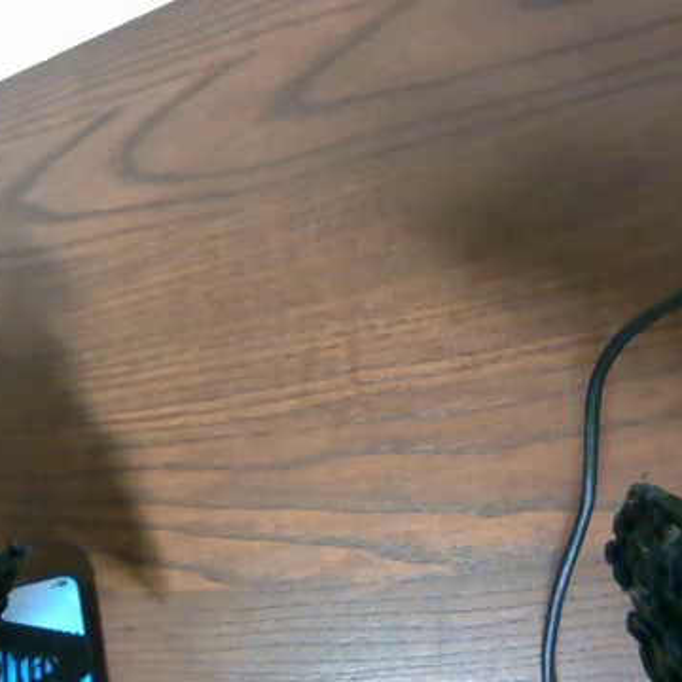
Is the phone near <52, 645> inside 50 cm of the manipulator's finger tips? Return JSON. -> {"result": true}
